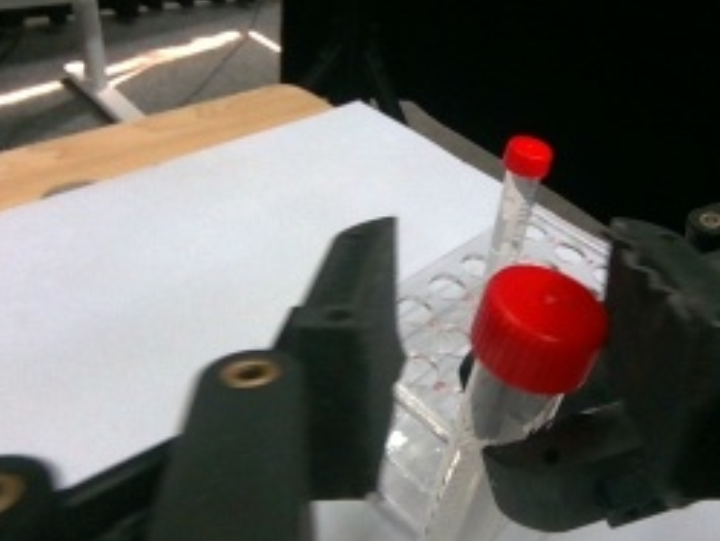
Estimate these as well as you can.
| depth offset the surface at <559, 441> relative to the surface at <678, 325> | 3.5 cm |
| the surface at <423, 18> compared to the surface at <701, 449>, nearer | the surface at <701, 449> |
| the surface at <331, 62> to the surface at <701, 449> dist | 151.9 cm |
| closer to viewer the surface at <709, 403> vs the surface at <490, 105> | the surface at <709, 403> |
